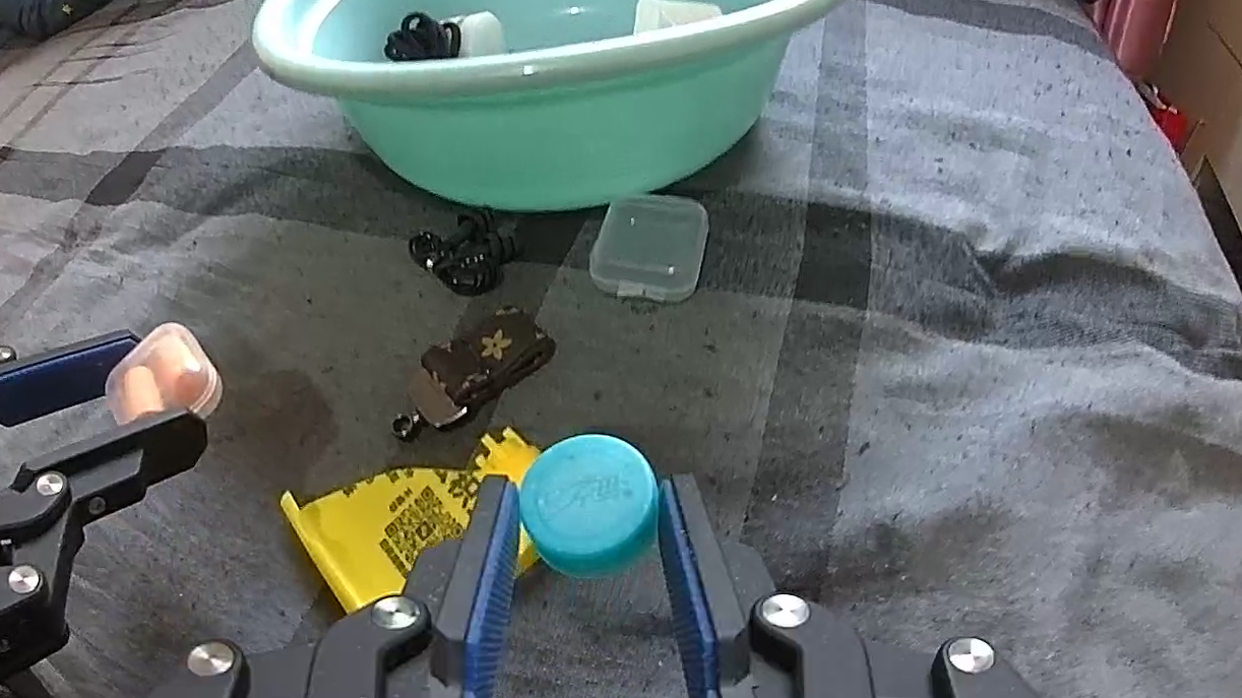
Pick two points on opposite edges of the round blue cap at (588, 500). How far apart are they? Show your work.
True size ≈ 3.0 cm
Edges: (588, 434), (588, 576)
Size in the image = 576 - 434 = 142 px
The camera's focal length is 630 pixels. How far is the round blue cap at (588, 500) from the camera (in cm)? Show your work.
Distance = focal length · true size / size in the image = 630 · 3.0 / 142 = 13.3 cm
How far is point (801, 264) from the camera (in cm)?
22.8
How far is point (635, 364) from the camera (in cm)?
21.1
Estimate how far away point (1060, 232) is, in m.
0.219
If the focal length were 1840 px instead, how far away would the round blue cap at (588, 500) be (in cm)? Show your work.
Distance = focal length · true size / size in the image = 1840 · 3.0 / 142 = 38.9 cm
